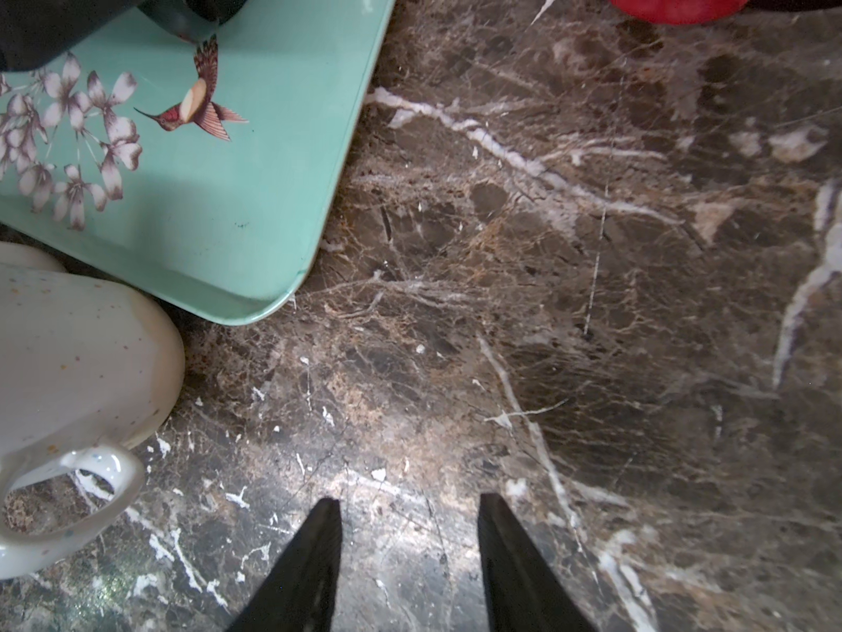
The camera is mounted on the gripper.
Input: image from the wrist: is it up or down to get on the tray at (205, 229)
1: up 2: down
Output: 1: up
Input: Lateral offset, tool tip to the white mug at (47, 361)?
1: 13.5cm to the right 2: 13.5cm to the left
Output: 2: 13.5cm to the left
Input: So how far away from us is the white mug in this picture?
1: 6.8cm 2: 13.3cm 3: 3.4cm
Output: 2: 13.3cm
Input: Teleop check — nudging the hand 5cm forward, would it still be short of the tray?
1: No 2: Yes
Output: 2: Yes
